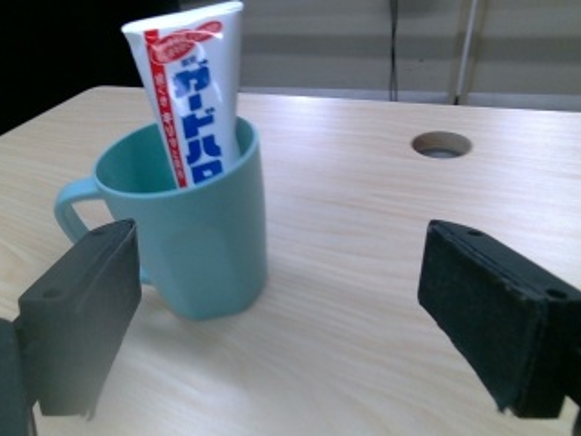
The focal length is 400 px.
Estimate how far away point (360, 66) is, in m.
1.383
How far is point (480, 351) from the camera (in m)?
0.078
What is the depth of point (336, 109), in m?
0.438
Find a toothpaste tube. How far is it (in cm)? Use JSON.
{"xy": [184, 42], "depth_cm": 18.9}
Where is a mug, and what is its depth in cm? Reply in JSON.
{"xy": [200, 222], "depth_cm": 18.4}
